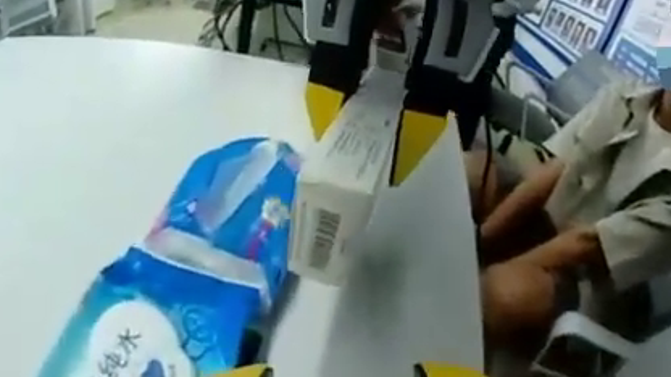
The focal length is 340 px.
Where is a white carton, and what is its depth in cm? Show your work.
Pixel: (344, 171)
Edge pixels: (307, 156), (379, 188)
Size in pixels = √((379 − 307)² + (188 − 156)²) = 79 px
Actual size ≈ 2.9 cm
Distance = focal length × actual size / size in pixels = 340 × 2.9 / 79 = 12.5 cm
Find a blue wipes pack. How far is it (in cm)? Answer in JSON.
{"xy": [165, 314], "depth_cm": 17.3}
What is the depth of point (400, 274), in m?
0.279
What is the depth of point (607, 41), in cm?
144.3
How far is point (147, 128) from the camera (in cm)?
33.0
